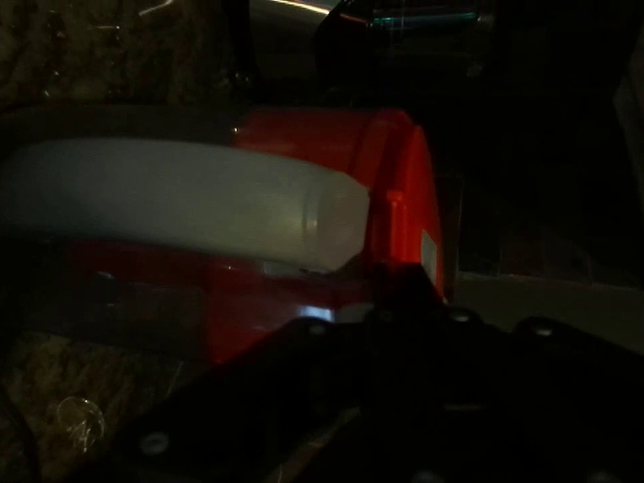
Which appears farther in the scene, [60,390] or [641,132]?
[641,132]

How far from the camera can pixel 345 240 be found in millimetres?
166

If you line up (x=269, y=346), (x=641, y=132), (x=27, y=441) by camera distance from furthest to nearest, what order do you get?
(x=641, y=132), (x=27, y=441), (x=269, y=346)

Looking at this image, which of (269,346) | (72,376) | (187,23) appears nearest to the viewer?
(269,346)

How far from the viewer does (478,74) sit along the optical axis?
58.7cm

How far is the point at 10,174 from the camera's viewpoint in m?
0.17

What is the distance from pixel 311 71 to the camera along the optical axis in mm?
607

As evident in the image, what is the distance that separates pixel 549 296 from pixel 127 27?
504mm

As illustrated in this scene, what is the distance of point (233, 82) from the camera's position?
24.36 inches

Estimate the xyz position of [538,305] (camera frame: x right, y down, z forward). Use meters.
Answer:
(0.238, 0.071, 0.553)

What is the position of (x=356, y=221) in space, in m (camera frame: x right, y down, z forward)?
(0.012, -0.007, 0.174)

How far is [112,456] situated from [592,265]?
1.988 ft

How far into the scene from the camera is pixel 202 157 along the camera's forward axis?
15.4 cm

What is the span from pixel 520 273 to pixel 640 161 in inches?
9.44

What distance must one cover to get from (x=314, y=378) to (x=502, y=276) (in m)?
0.51

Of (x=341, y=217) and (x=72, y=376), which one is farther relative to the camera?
(x=72, y=376)

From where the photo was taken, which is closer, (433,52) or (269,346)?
(269,346)

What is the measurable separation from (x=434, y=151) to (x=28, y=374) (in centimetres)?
58.5

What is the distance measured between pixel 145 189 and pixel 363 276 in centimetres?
7.9

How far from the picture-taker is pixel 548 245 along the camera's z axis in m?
0.60

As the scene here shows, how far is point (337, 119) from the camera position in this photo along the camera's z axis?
209mm

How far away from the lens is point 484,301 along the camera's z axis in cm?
56.4

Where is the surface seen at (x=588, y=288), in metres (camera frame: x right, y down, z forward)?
(0.296, 0.053, 0.559)
